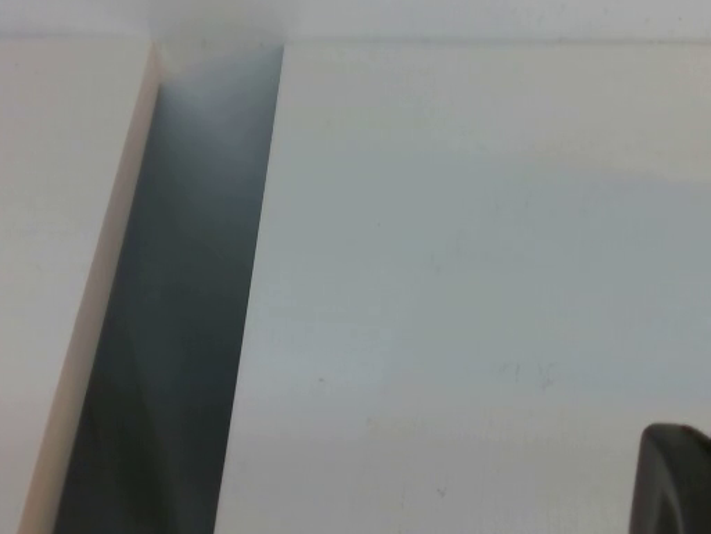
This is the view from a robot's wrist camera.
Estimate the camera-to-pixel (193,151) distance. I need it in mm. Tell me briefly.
It's roughly 654 mm from the lens.

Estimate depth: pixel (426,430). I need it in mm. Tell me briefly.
That's 324 mm.

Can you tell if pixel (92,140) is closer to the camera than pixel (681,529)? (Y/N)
N

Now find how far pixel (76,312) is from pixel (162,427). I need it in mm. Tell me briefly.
I'd say 461 mm.

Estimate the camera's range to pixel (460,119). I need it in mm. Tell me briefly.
It's 513 mm away.

